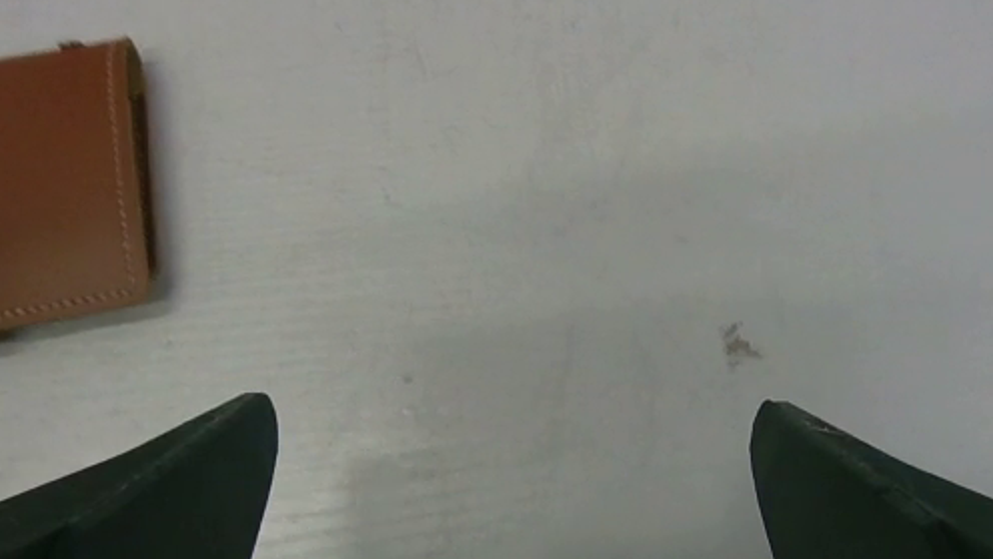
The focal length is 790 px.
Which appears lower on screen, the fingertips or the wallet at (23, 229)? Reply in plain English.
The fingertips are lower in the camera image.
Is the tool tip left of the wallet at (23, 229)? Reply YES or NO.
NO
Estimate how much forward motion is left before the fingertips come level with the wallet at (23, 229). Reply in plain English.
Approximately 2.6 inches.
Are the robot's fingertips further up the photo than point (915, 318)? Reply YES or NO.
NO.
